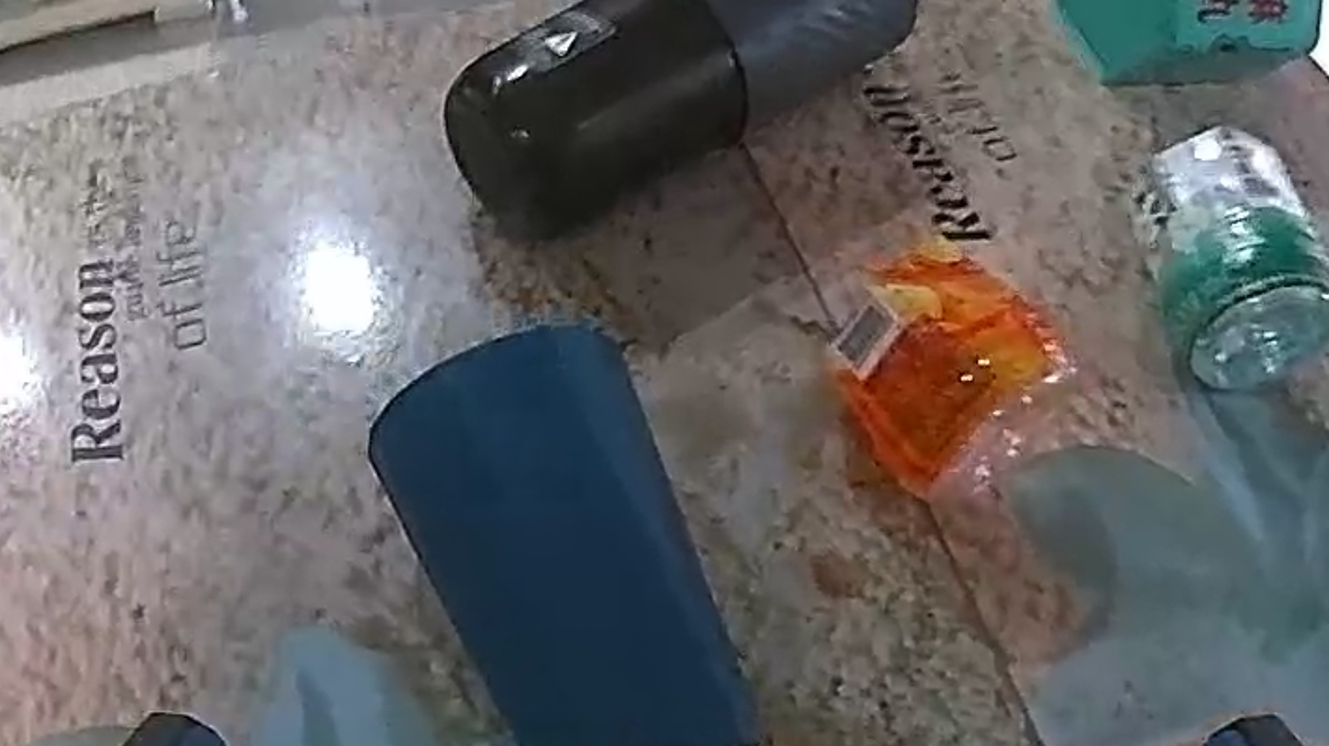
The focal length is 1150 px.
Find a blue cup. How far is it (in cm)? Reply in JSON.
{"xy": [521, 467], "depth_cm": 27.2}
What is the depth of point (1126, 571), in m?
0.35
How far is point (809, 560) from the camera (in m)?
0.34
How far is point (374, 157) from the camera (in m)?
0.42
